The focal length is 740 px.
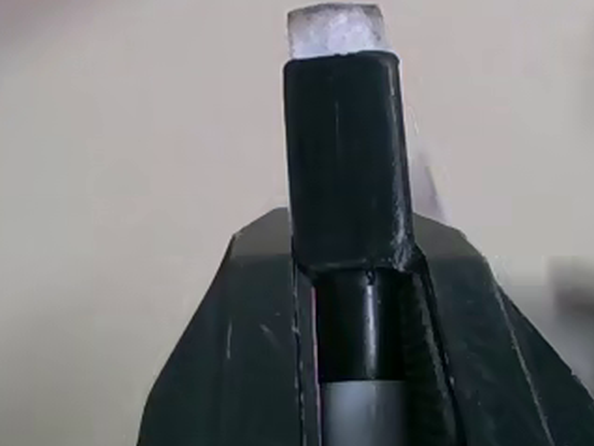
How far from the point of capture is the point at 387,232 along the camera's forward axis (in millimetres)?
79

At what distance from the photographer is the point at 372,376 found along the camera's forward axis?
0.246 ft

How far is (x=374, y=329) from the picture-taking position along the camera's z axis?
0.077 m

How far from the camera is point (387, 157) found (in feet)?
0.263

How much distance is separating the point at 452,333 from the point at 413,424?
0.034 ft

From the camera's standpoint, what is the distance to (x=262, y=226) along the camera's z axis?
0.093 metres

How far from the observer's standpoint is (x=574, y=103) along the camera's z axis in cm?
28.3

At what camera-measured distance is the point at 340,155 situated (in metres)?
0.080

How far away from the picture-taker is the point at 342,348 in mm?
76

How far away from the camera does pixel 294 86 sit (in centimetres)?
8.3

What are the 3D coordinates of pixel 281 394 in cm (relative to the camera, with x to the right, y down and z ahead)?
(-0.1, 1.5, 6.4)

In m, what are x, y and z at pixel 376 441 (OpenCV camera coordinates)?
(0.008, 0.021, 0.073)

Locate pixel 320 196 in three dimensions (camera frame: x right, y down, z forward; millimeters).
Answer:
(3, -3, 80)
